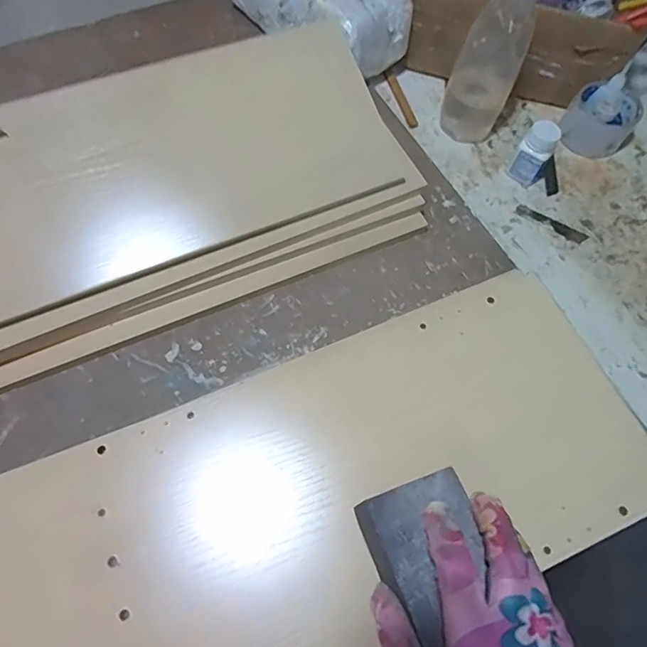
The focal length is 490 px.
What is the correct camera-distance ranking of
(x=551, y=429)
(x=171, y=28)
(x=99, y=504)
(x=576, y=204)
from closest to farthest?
(x=99, y=504) → (x=551, y=429) → (x=576, y=204) → (x=171, y=28)

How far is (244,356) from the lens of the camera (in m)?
0.511

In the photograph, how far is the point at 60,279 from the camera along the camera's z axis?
0.497 m

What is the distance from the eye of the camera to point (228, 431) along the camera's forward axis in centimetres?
35.3

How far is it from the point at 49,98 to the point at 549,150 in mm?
553

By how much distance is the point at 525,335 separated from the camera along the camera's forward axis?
0.396 m

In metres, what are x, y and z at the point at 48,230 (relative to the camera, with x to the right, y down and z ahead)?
(-0.270, -0.092, 0.484)

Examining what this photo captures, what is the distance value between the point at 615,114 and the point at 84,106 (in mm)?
629

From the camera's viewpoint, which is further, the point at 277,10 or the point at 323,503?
the point at 277,10

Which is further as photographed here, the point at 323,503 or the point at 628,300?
the point at 628,300

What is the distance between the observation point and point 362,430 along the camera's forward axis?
0.357m

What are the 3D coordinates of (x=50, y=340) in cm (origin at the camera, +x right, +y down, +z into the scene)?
(-26.9, 1.7, 48.5)

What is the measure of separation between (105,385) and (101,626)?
0.789 ft

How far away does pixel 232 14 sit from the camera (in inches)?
29.27

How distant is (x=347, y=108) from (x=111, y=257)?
28.7 centimetres

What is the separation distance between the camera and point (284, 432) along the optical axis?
13.88 inches

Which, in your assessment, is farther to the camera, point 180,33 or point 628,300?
point 180,33

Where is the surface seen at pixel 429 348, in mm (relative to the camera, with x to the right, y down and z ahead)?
(84, 19, 389)

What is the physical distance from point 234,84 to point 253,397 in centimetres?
30.9

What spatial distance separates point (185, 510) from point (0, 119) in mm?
411

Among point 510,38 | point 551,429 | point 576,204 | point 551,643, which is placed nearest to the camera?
point 551,643

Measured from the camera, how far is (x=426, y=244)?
578 mm

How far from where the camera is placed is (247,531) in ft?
1.075
